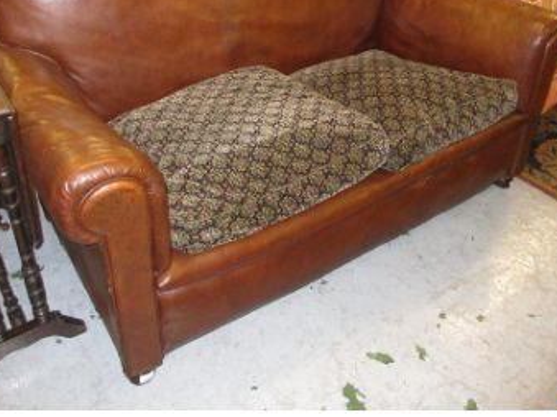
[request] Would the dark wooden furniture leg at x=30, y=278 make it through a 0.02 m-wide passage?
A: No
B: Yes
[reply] A
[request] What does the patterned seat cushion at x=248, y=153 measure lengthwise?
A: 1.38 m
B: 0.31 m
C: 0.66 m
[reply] C
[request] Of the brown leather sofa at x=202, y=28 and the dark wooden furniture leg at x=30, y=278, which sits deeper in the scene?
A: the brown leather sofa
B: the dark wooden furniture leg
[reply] A
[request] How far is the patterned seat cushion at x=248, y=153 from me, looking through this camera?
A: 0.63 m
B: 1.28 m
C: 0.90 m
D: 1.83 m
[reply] D
